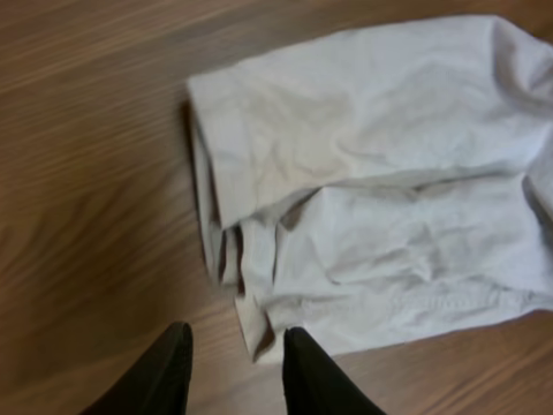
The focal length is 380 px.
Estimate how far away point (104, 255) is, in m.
0.291
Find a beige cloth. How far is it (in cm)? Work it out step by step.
Pixel: (401, 145)
Edges: (387, 25), (431, 334)
Apparent size = √((431 - 387)² + (334 - 25)²) = 312 px
Real size ≈ 26.5 cm
Depth = focal length × real size / apparent size = 380 × 26.5 / 312 = 32.3 cm
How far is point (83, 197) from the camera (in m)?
0.285
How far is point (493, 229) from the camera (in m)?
0.315
